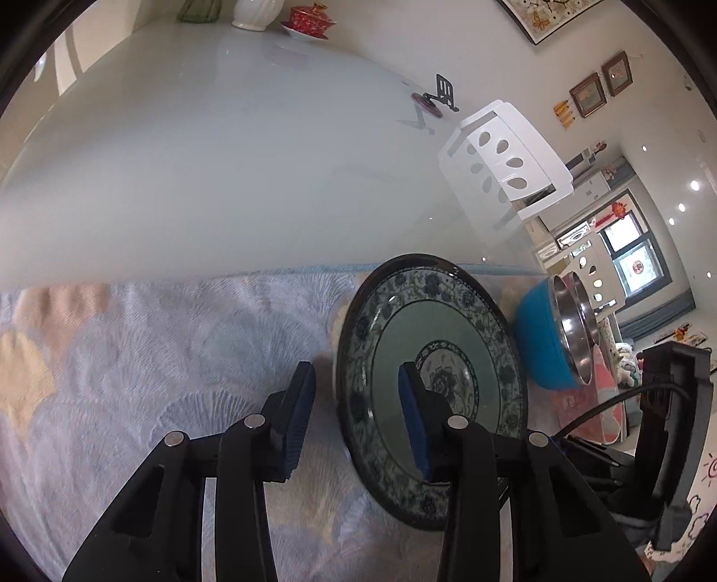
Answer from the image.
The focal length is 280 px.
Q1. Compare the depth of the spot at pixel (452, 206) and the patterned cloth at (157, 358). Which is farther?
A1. spot at pixel (452, 206)

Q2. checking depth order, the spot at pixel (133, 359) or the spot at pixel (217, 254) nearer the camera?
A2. spot at pixel (133, 359)

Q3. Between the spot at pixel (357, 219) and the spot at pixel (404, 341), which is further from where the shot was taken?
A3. spot at pixel (357, 219)

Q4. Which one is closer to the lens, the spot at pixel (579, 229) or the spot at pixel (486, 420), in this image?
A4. spot at pixel (486, 420)

